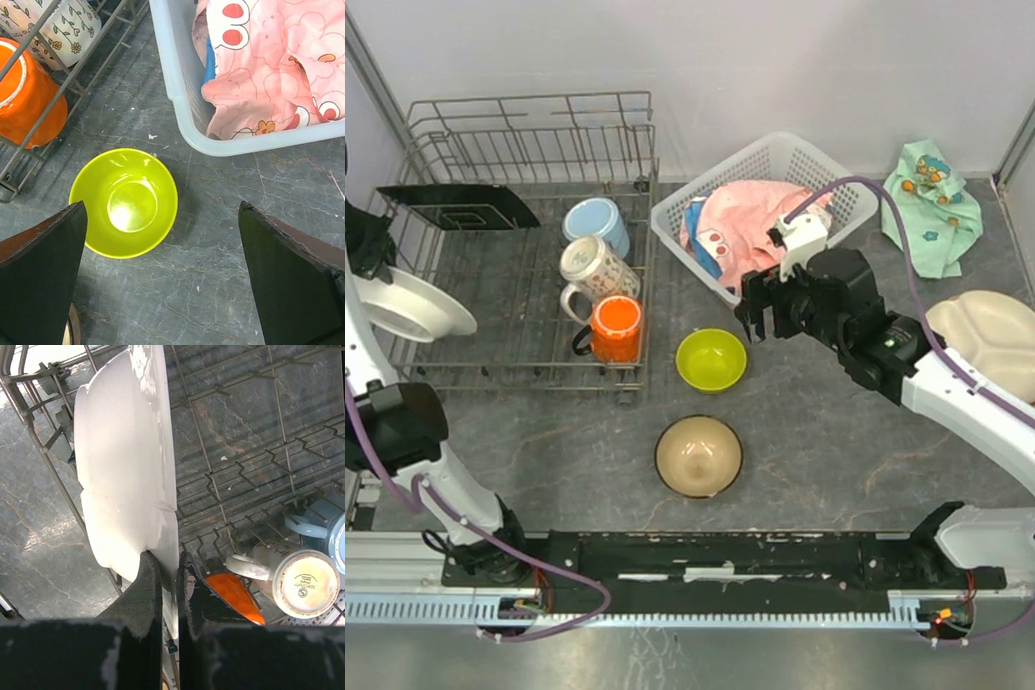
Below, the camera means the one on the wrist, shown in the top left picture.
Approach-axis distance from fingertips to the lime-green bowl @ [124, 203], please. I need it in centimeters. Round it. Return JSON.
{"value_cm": 12}

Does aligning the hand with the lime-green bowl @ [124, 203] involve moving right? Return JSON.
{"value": false}

